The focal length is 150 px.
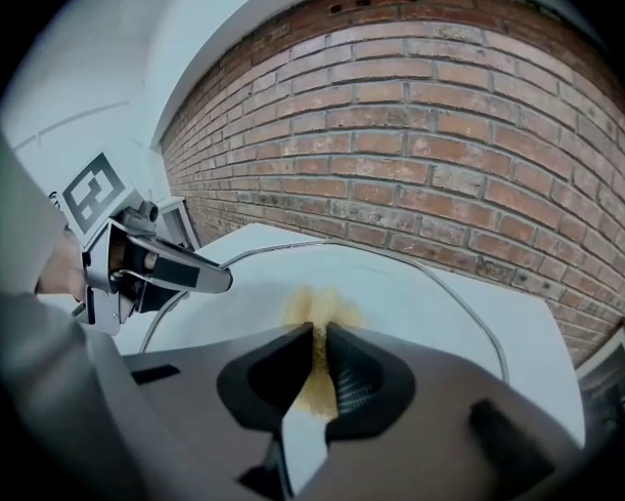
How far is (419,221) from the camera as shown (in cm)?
31.9

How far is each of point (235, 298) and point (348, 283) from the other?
0.183m

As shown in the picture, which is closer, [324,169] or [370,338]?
[370,338]

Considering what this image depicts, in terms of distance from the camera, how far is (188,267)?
0.399 ft

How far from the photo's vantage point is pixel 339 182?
390 mm

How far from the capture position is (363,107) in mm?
263

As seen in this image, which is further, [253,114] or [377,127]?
[253,114]

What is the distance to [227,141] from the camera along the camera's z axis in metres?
0.554

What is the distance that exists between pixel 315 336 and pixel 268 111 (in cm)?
60.2

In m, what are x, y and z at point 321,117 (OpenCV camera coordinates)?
(0.020, -0.343, 0.324)

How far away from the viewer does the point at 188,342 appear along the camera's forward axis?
6.54 inches

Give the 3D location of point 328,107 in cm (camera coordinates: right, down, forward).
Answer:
(3.7, -35.8, 30.1)

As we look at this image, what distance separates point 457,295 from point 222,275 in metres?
0.333

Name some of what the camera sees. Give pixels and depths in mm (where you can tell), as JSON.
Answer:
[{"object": "lid", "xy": [429, 294], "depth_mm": 201}, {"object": "sponge", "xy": [319, 304]}]

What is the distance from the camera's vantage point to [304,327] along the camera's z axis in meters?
0.101

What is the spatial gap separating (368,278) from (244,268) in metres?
0.231

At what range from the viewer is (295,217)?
53.8cm

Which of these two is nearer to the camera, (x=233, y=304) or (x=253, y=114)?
(x=233, y=304)
